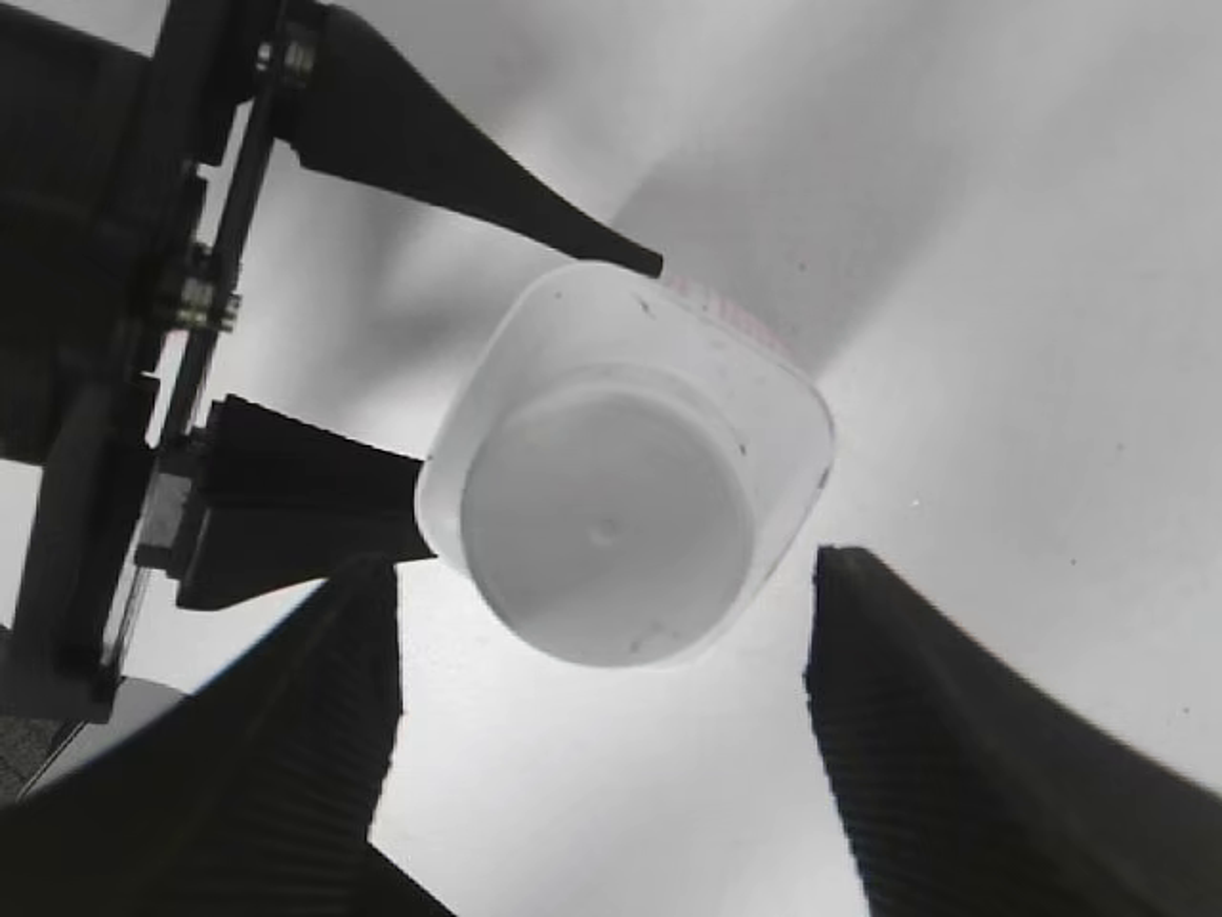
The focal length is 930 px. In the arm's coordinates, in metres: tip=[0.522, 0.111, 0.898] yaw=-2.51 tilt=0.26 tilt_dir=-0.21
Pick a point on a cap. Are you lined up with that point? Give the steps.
Cap: at (608, 522)
Spot straight below the gripper: (608, 616)
Gap right in the image ≈ -0.001 m
Gap up in the image ≈ 0.013 m
Image right, in the arm's axes = (cos(yaw), sin(yaw)) = (cos(-2.51), sin(-2.51)) = (-0.807, -0.590)
Image up, in the arm's axes = (-sin(yaw), cos(yaw)) = (0.590, -0.807)
Move = gap right * image right + gap up * image up = -0.001 * (-0.807, -0.590) + 0.013 * (0.590, -0.807) = (0.008, -0.010) m
New position = tip + move = (0.522, 0.111) + (0.008, -0.010) = (0.530, 0.101) m
Distance to move = sqrt(0.008^2 + (-0.010)^2) = 0.013 m
Lined up (within 0.02 m)? 0.013 < 0.02, so yes
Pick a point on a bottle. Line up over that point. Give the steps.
Bottle: at (764, 409)
Spot straight below the gripper: (608, 616)
Gap right in the image ≈ 0.019 m
Gap up in the image ≈ 0.022 m
Image right, in the arm's axes = (cos(yaw), sin(yaw)) = (cos(-2.51), sin(-2.51)) = (-0.807, -0.590)
Image up, in the arm's axes = (-sin(yaw), cos(yaw)) = (0.590, -0.807)
Move = gap right * image right + gap up * image up = 0.019 * (-0.807, -0.590) + 0.022 * (0.590, -0.807) = (-0.002, -0.029) m
New position = tip + move = (0.522, 0.111) + (-0.002, -0.029) = (0.520, 0.082) m
Distance to move = sqrt((-0.002)^2 + (-0.029)^2) = 0.029 m
Lined up before the move (within 0.02 m)? 0.029 >= 0.02, so no
